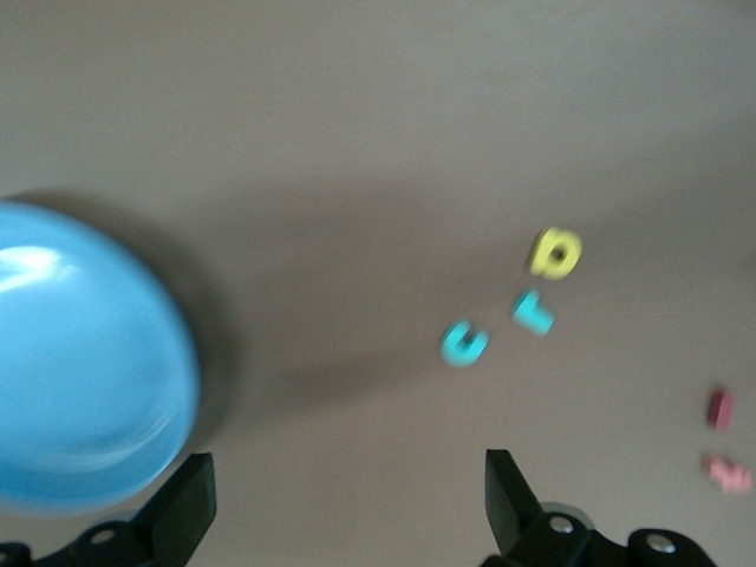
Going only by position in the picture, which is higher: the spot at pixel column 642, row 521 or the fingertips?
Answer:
the fingertips
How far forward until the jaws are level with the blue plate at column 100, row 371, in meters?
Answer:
0.125 m
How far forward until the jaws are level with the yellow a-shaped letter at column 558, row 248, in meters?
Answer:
0.117 m
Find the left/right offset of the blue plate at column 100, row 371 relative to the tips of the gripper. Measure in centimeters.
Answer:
left: 16.9 cm
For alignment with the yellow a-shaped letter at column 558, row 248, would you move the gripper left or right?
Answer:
right
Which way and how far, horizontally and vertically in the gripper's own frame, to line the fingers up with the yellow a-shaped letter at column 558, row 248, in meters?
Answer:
right: 0.116 m, then up: 0.076 m
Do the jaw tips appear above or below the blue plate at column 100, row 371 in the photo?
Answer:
below
